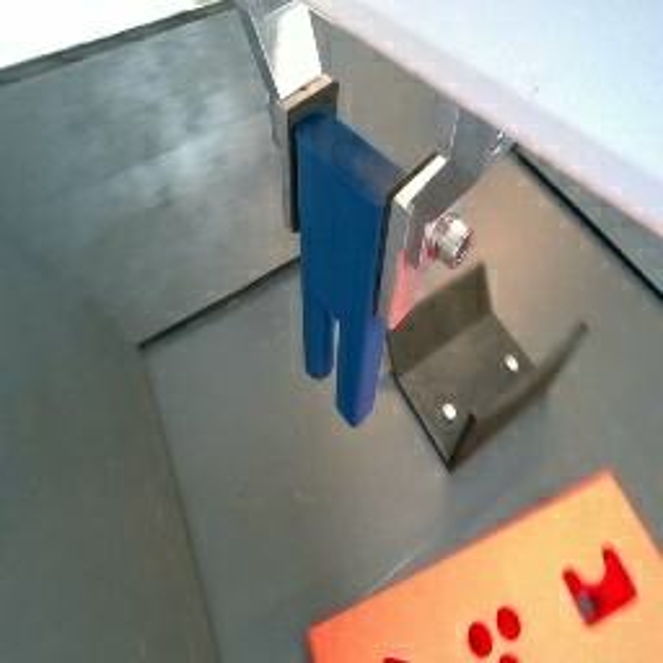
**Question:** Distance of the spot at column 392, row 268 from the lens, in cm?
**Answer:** Somewhere near 12.0 cm.

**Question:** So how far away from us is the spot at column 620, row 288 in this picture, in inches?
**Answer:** Around 17.0 in.

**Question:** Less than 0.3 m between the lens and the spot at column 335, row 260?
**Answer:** Yes.

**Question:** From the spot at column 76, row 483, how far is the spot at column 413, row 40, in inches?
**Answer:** roughly 11.6 in

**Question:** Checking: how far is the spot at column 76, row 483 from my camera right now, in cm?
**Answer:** 27.3 cm or so.

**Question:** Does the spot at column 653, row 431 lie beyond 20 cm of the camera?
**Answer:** Yes.

